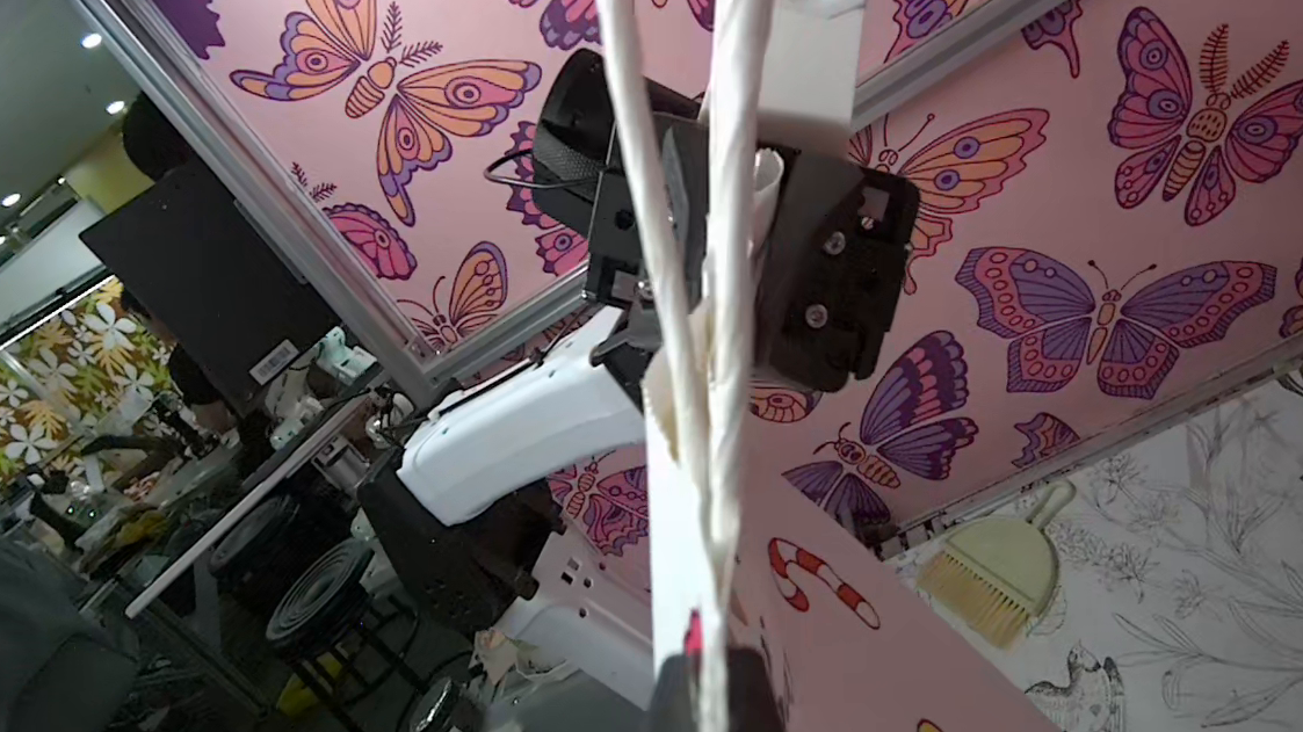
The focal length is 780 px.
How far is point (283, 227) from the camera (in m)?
0.758
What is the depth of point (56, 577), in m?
2.249
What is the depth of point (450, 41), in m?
0.703
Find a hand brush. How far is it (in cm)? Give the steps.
Position in the image: (994, 570)
Endpoints: (976, 521), (1055, 583)
Size in the image = √((1055 − 976)² + (583 − 521)²) = 100 px
Physical size ≈ 8.9 cm
Depth = focal length × physical size ÷ size in the image = 780 × 8.9 ÷ 100 = 69.4 cm
